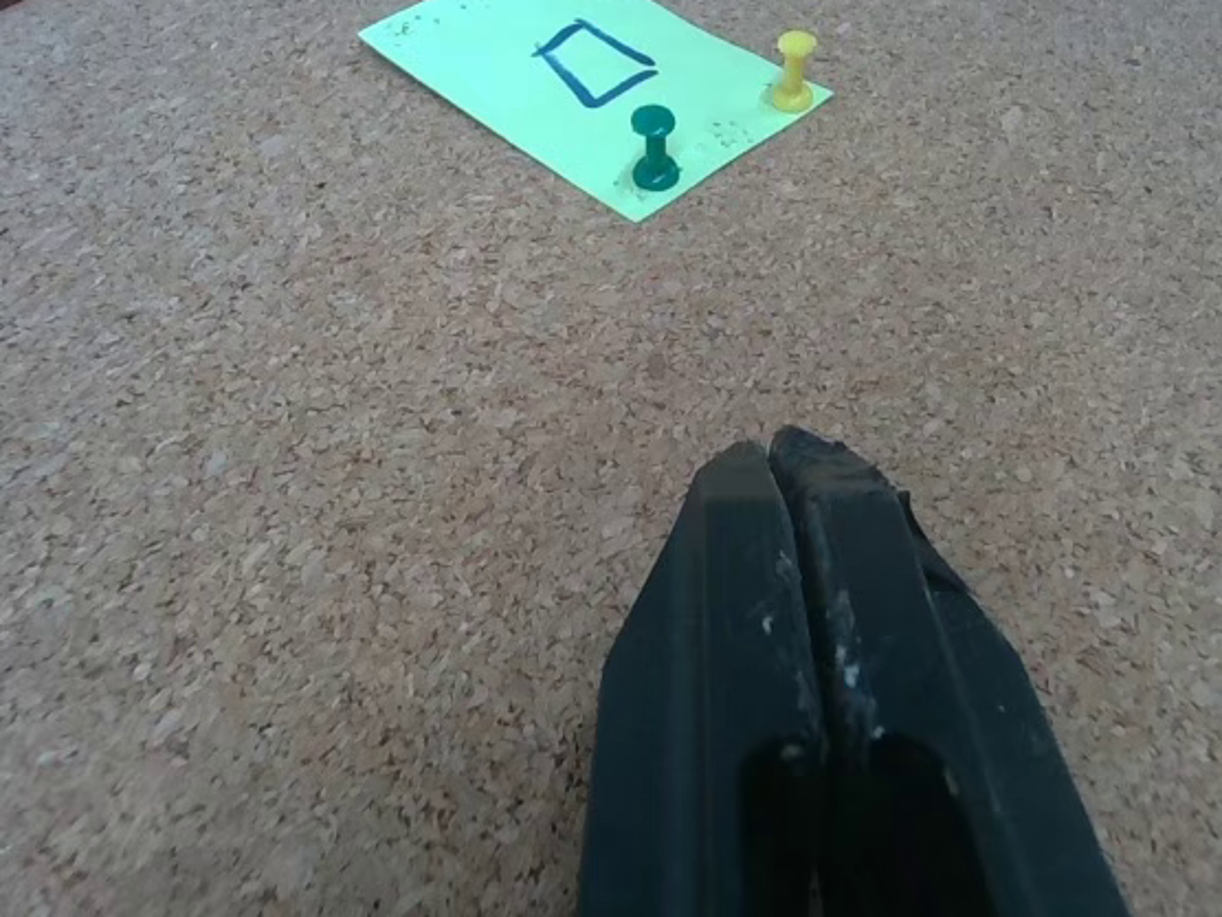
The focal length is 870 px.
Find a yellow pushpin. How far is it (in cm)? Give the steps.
Position in the image: (794, 73)
Opposite edges: (790, 111), (797, 30)
Size in the image = √((797 − 790)² + (111 − 30)²) = 81 px
True size ≈ 1.4 cm
Distance from the camera = focal length × true size / size in the image = 870 × 1.4 / 81 = 15.0 cm
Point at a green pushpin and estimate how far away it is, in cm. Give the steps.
Position in the image: (651, 148)
Opposite edges: (654, 106), (654, 190)
Size in the image = 190 − 106 = 84 px
True size ≈ 1.4 cm
Distance from the camera = focal length × true size / size in the image = 870 × 1.4 / 84 = 14.5 cm
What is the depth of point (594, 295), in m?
0.127
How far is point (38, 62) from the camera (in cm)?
16.3
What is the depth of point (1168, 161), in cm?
15.0
